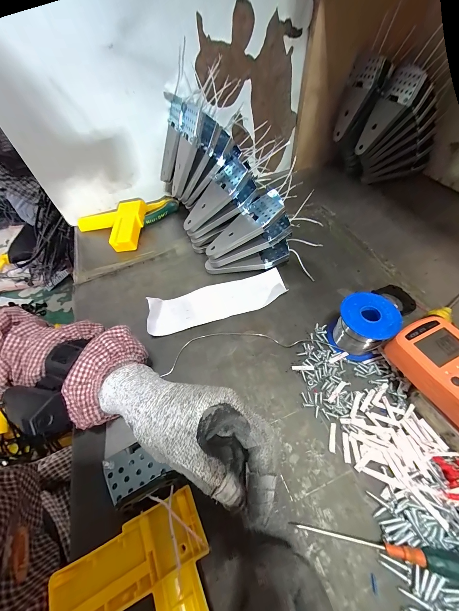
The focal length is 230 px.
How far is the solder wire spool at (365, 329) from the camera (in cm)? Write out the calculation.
Opposite edges: (338, 349), (388, 299)
Actual size: about 8.8 cm
Size in pixels = sqrt((388 - 338)^2 + (349 - 299)^2) = 71 px
Depth = focal length * actual size / size in pixels = 230 * 8.8 / 71 = 28.5 cm
